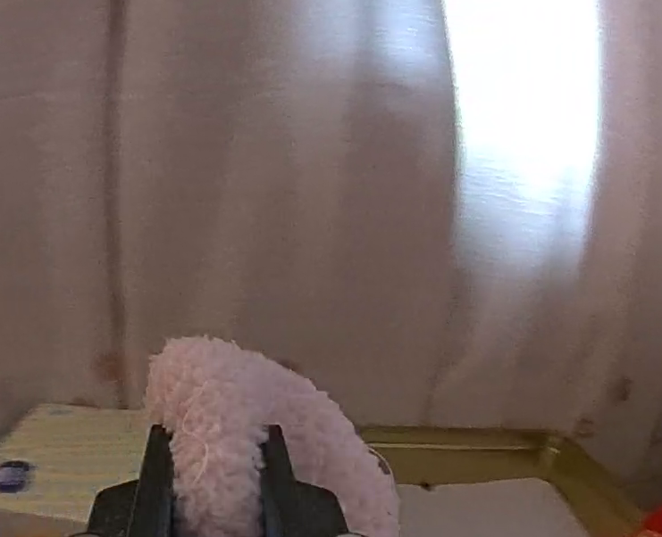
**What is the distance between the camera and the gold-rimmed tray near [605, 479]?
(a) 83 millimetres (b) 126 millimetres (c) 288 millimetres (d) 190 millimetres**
c

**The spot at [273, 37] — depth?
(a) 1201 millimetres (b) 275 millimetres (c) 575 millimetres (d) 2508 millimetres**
b

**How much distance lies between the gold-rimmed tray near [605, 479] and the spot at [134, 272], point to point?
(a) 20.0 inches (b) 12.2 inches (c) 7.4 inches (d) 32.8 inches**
b

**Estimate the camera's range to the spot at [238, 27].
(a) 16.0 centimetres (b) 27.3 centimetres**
b

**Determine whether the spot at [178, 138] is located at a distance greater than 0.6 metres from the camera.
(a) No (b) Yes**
a

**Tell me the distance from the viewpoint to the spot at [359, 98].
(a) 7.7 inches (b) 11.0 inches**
b

